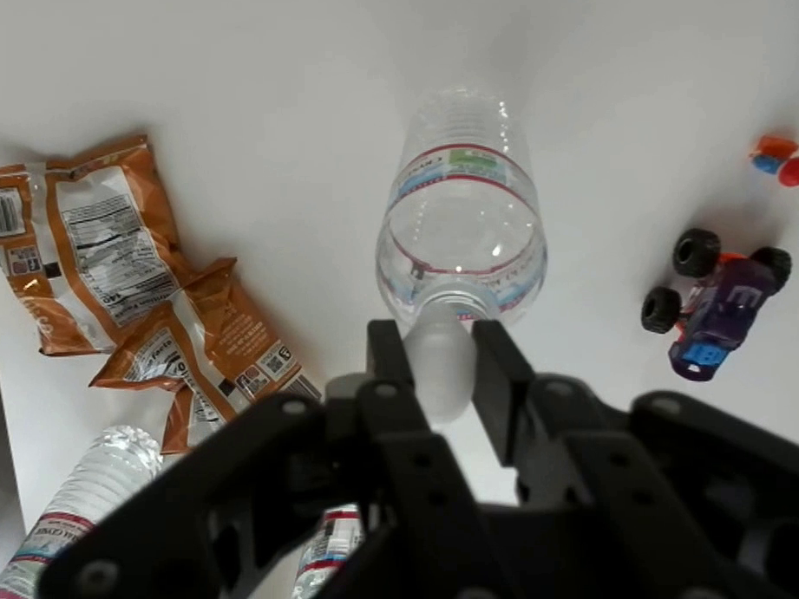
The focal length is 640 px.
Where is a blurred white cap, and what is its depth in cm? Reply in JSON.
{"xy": [442, 373], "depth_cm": 16.5}
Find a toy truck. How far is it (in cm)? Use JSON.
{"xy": [717, 300], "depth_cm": 34.0}
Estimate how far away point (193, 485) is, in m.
0.10
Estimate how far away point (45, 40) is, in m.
0.38
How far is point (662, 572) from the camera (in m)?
0.07
